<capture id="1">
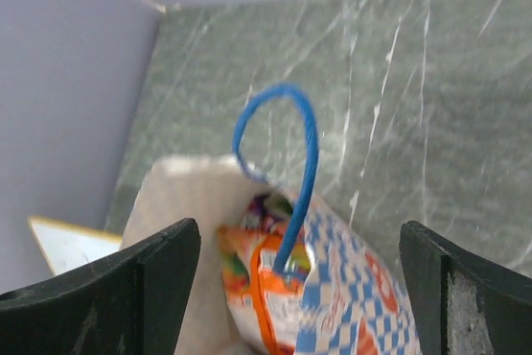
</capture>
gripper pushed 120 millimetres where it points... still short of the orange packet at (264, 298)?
no
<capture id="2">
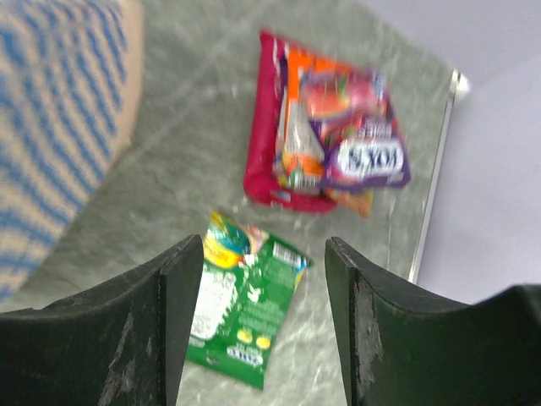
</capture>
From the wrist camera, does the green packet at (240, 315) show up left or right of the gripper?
Left.
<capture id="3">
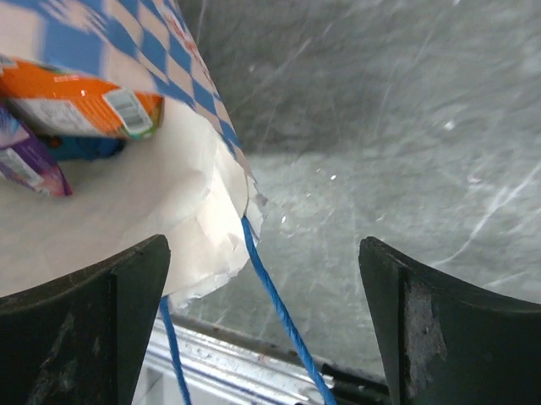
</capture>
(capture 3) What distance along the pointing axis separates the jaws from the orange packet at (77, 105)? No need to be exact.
Close to 96 millimetres.
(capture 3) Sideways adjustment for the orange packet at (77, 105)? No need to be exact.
Roughly 123 millimetres to the left for the orange packet at (77, 105).
